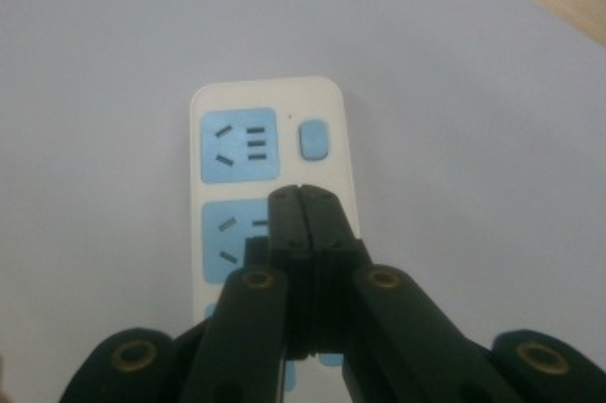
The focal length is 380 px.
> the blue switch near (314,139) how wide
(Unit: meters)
0.014m
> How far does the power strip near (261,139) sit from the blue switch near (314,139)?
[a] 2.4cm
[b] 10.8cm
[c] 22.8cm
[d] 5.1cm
a
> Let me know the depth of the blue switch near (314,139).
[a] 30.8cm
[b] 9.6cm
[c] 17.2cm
c
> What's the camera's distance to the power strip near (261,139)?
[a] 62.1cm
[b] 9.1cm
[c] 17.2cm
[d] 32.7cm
c
